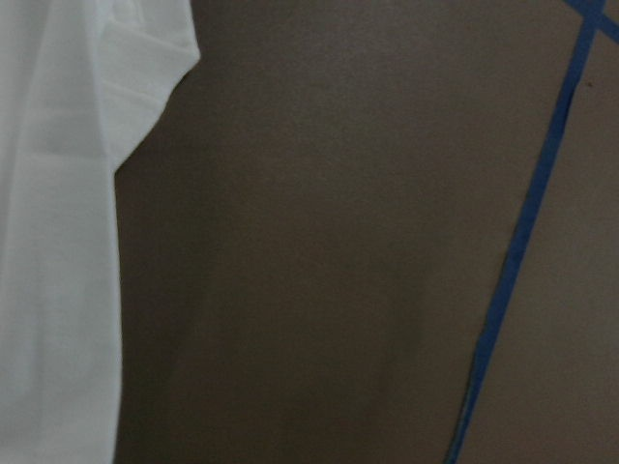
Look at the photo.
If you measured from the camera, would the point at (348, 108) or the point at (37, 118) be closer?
point at (37, 118)
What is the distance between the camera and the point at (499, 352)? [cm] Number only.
21.0
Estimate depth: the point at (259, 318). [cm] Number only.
17.3
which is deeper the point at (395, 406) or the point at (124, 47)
point at (395, 406)
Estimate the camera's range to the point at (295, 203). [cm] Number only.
18.0
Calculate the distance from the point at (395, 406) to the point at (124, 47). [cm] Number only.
17.5
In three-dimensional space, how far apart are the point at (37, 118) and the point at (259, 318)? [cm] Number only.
10.3
